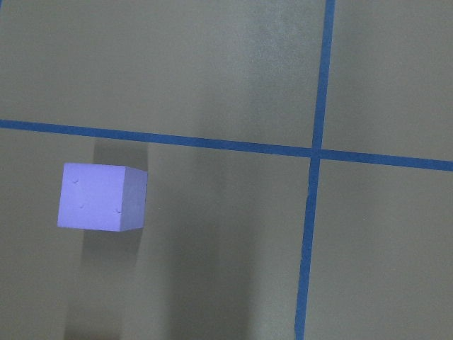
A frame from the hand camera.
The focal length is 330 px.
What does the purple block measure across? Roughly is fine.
0.08 m
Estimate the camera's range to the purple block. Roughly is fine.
0.30 m
